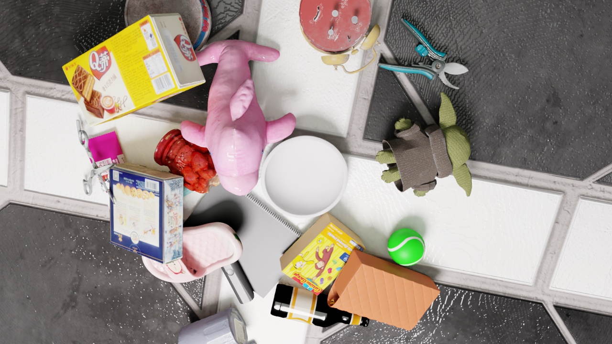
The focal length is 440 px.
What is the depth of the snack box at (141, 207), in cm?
74.5
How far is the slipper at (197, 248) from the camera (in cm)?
78.7
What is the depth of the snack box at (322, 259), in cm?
78.9
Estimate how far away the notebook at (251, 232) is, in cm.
81.6
